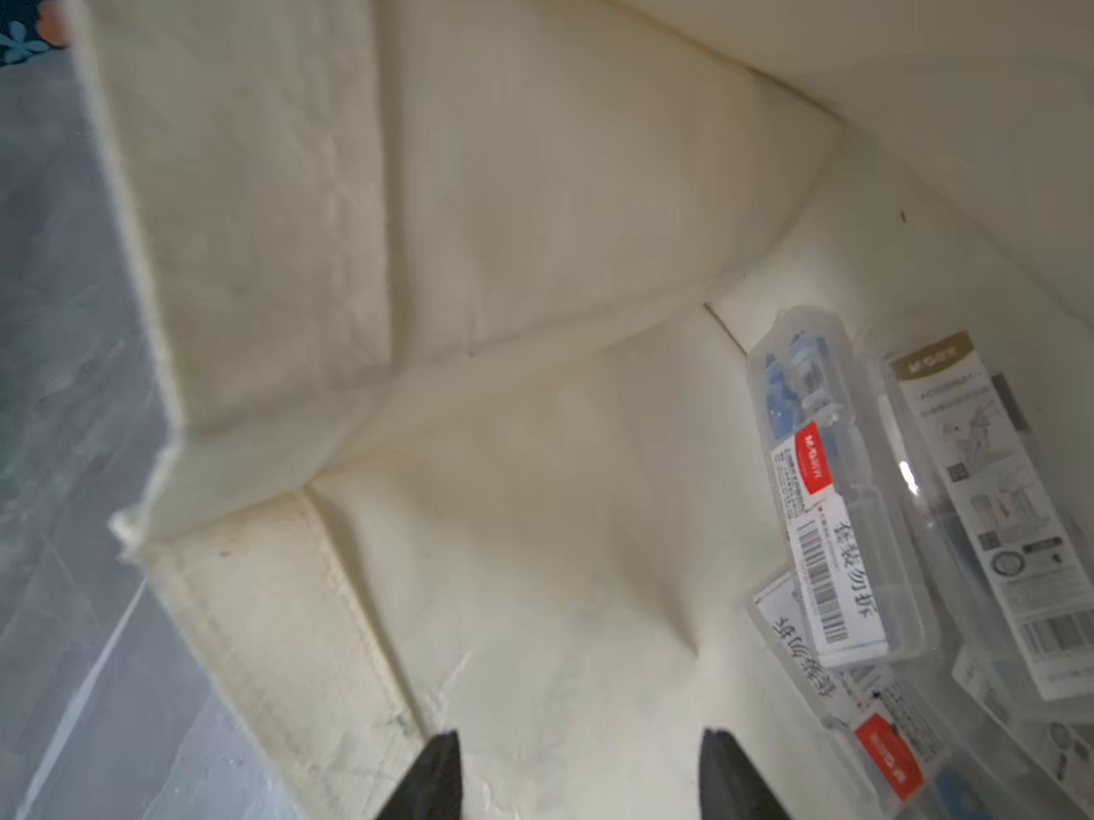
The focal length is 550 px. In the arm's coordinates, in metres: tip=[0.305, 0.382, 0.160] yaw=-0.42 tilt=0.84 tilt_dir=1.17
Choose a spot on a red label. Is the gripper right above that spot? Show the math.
Red label: pixel (812, 454)
Going straight down, the gripper lands at: (565, 717)
Gap right in the picture ≈ 0.080 m
Gap up in the picture ≈ 0.078 m
Picture right, in the arm's axes = (cos(yaw), sin(yaw)) = (cos(-0.42), sin(-0.42)) = (0.913, -0.408)
Picture up, in the arm's axes = (-sin(yaw), cos(yaw)) = (0.408, 0.913)
Move = gap right × picture right + gap up × picture up = 0.080 × (0.913, -0.408) + 0.078 × (0.408, 0.913) = (0.105, 0.039) m
Target = tip + move = (0.305, 0.382) + (0.105, 0.039) = (0.410, 0.421) m
Distance to move = √(0.105² + 0.039²) = 0.112 m
Lined up (within 0.02 m)? 0.112 ≥ 0.02, so no
